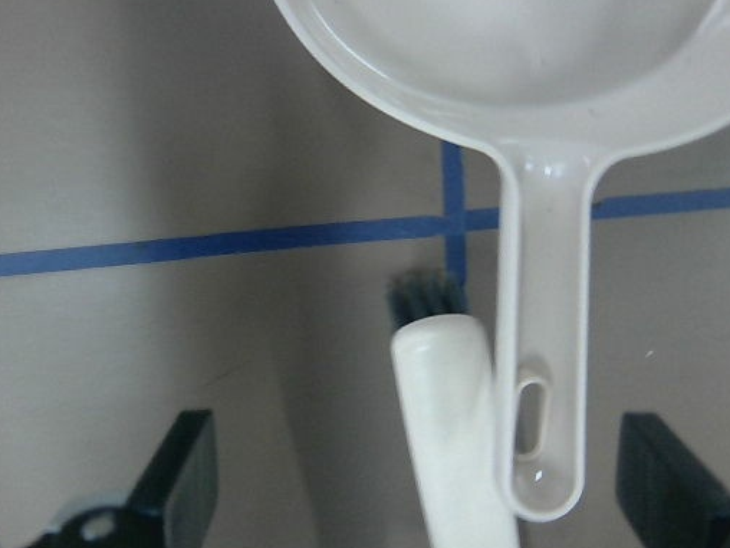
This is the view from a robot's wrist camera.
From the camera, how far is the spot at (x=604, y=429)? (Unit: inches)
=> 13.0
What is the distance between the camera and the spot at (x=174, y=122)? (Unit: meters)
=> 0.275
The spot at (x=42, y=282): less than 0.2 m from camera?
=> No
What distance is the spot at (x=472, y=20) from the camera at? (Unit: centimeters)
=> 27.4
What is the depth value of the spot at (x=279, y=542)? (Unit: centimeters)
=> 32.4
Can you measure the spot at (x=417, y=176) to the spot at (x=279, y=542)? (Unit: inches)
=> 7.4
